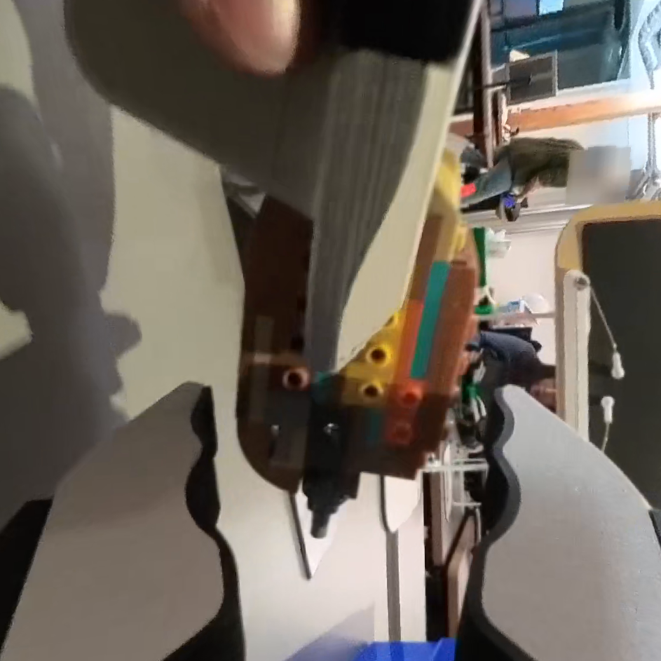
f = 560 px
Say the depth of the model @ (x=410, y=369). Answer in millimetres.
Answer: 116 millimetres
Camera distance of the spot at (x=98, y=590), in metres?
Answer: 0.071 metres
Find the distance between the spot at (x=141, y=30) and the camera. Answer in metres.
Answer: 0.092 metres
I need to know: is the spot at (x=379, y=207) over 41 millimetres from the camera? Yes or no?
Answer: yes
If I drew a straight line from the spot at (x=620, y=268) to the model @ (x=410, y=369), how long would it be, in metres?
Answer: 0.476 metres
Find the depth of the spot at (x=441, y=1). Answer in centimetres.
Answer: 7.3 centimetres
